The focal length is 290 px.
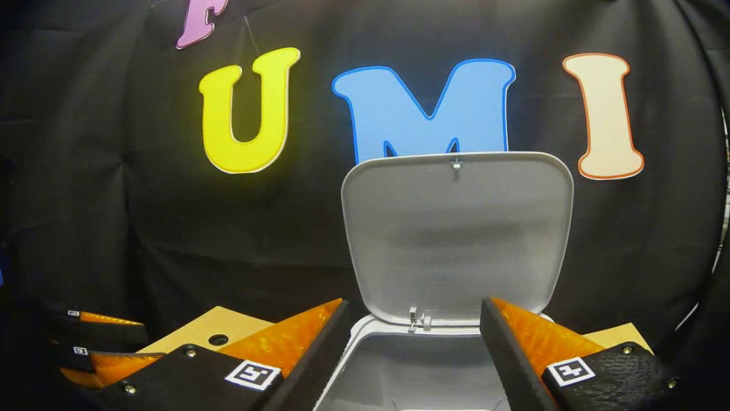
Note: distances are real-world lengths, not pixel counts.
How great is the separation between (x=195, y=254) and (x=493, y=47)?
0.882 meters

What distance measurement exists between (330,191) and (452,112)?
28.1cm

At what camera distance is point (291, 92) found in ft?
1.612

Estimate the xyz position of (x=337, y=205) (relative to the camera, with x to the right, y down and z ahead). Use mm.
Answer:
(-54, 1, 532)

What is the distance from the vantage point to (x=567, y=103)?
0.382 m

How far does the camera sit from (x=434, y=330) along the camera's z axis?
0.847ft

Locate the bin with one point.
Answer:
(353, 398)

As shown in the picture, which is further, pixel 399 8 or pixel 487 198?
pixel 399 8

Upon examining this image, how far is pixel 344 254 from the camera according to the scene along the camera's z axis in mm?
555

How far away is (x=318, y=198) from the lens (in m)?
0.535

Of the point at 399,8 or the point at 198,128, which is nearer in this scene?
the point at 399,8

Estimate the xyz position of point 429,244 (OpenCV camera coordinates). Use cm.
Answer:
(5.6, 4.0, 23.8)

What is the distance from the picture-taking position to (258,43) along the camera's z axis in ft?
1.543

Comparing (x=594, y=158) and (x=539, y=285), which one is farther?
(x=594, y=158)

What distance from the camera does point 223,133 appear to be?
515 millimetres

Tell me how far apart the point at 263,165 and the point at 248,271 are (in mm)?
294

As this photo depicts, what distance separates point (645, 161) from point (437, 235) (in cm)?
54.2

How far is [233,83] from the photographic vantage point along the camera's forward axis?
489mm
